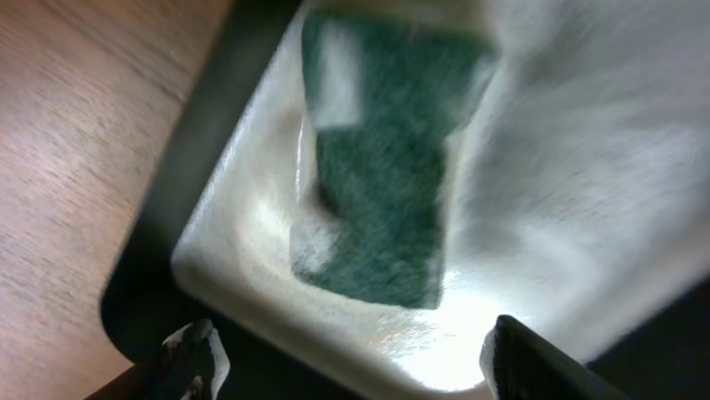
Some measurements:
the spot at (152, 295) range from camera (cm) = 17.2
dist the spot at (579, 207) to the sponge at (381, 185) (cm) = 7.8
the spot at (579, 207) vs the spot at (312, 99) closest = spot at (312, 99)
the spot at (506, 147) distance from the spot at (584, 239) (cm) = 4.8
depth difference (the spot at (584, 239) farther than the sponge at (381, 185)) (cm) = 2.8
